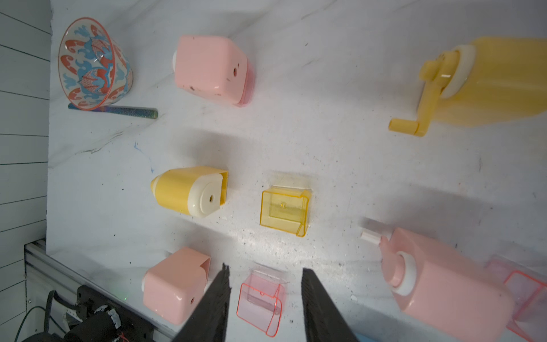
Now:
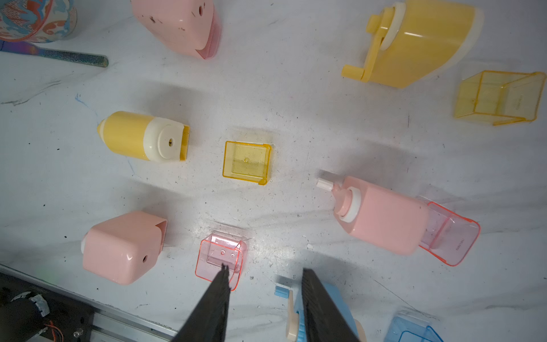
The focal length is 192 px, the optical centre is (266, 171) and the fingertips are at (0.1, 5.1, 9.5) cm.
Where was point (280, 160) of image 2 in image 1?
[318, 205]
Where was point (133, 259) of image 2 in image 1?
[182, 302]
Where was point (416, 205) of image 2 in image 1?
[495, 292]
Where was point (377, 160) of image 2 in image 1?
[436, 209]
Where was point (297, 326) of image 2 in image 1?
out of view
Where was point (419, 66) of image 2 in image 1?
[497, 114]
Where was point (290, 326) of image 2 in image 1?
out of view
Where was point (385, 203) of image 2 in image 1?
[450, 285]
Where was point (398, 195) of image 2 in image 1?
[469, 274]
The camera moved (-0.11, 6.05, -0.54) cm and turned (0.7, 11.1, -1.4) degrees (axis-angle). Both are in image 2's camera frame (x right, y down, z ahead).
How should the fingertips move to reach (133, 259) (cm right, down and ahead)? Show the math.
In image 1: (182, 302)
Lens distortion: small
Corrected for the turn = (182, 302) rotated by (-0.7, -11.1, 1.4) degrees = (128, 318)
Disparity in y = 318 − 259 = 59 px
Pixels from centre = 318 − 171 = 147 px
Depth = (focal length × move down − pixels from centre × move ahead) ÷ disparity = (192 × 6.05 − 147 × (-0.54)) ÷ 59 = (1161.6 − (-79.38)) ÷ 59 = 1240.98 ÷ 59 = 21.0 cm
Right of the camera ≈ -14.6 cm
Down from the camera ≈ 9.1 cm
Offset = (right, down, depth) − fingertips = (-14.6, 9.1, 21.0) − (0.1, 5.1, 9.5) = (-14.7, 4.0, 11.5) cm
Between the fingers? no
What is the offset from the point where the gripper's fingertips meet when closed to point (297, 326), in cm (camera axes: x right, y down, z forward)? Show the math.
In image 1: out of view, so can't triangulate
Estimated depth ≈ 21.1 cm
Right of the camera ≈ 3.4 cm
Down from the camera ≈ 15.9 cm
Offset = (right, down, depth) − fingertips = (3.4, 15.9, 21.1) − (0.1, 5.1, 9.5) = (3.3, 10.8, 11.6) cm
Between the fingers? no
